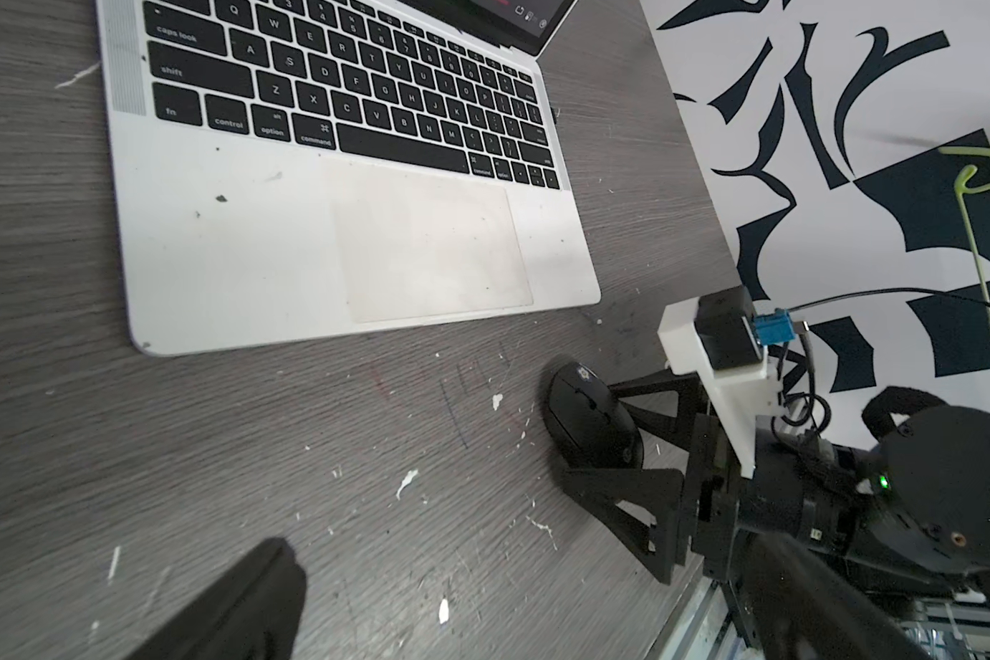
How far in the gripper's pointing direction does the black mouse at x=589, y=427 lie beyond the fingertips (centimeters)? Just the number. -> 18.6
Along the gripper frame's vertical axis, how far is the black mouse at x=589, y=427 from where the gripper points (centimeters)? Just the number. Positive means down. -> 13.1
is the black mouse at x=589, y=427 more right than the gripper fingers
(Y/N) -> Y
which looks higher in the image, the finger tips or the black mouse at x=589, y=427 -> the black mouse at x=589, y=427
